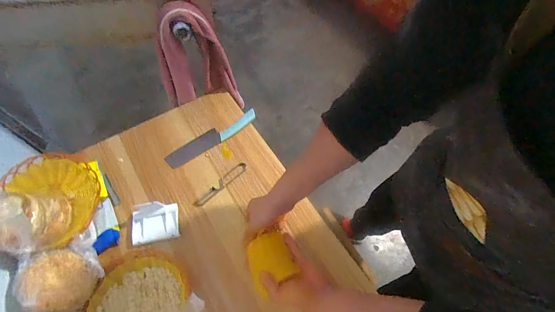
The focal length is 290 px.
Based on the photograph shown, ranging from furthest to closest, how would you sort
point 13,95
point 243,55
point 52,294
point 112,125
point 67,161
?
1. point 243,55
2. point 112,125
3. point 13,95
4. point 67,161
5. point 52,294

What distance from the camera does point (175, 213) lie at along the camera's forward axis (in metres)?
0.666

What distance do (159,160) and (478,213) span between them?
67.1 centimetres

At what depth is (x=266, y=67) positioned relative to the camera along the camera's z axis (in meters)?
1.893

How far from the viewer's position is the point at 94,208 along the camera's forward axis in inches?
24.71

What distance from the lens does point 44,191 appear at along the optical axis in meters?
0.630

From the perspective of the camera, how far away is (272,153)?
30.04 inches

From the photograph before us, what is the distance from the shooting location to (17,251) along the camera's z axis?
1.745 ft

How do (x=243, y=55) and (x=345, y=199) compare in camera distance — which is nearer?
(x=345, y=199)

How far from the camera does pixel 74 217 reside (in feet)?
2.009

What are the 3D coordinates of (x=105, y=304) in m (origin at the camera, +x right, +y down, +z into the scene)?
(-0.340, 0.294, 0.565)

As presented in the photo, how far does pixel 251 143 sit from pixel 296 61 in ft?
4.370

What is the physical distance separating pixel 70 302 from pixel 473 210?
0.633m

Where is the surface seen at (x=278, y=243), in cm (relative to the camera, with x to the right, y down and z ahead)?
(0.2, 18.4, 60.2)

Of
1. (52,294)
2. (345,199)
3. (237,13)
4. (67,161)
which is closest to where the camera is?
(52,294)

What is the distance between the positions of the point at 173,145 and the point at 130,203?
0.575ft

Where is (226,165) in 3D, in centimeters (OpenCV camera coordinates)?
(-13.3, 2.3, 73.8)

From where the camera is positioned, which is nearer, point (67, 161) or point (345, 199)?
point (67, 161)

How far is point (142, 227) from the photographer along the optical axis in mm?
648

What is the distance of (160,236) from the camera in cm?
64.2

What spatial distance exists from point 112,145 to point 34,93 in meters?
0.585

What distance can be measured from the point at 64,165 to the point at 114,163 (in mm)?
112

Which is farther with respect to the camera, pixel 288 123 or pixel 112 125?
pixel 288 123
